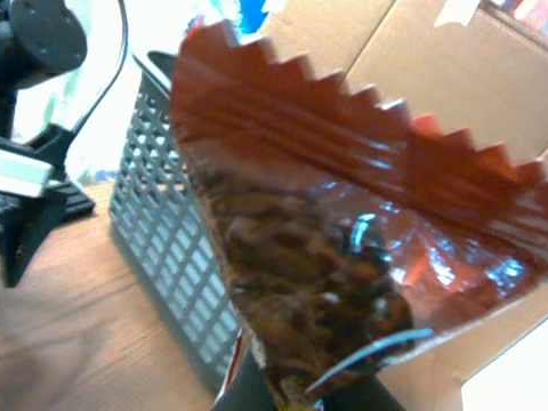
the spot at pixel (x=528, y=367) depth value - 66.9 centimeters
nearest to cam (the spot at pixel (x=427, y=78)|the spot at pixel (x=231, y=327)) - the spot at pixel (x=231, y=327)
distant one of the spot at pixel (x=474, y=335), the spot at pixel (x=546, y=43) - the spot at pixel (x=474, y=335)
the spot at pixel (x=48, y=277) camera range - 48.2 centimeters
dist the spot at pixel (x=168, y=363) to the spot at pixel (x=231, y=327) - 12.2 centimeters
range to the spot at pixel (x=168, y=363) - 47.1 centimeters
